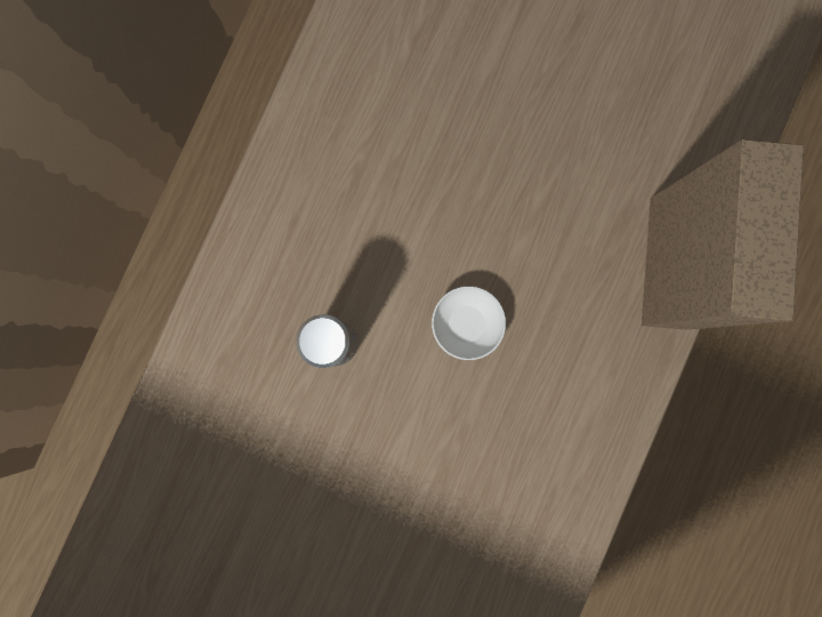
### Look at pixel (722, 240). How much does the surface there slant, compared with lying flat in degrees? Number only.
90

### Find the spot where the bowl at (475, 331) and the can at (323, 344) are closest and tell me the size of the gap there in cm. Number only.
8.6

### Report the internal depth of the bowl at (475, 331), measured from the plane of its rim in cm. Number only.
2.8

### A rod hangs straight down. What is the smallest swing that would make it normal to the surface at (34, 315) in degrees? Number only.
90

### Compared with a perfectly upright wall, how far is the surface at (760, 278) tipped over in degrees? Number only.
90

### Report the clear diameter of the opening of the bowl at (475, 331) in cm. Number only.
7.9

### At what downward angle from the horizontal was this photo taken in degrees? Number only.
87

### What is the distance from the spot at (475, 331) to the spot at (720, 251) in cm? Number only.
29.9

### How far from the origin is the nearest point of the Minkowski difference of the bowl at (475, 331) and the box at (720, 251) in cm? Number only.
16.2

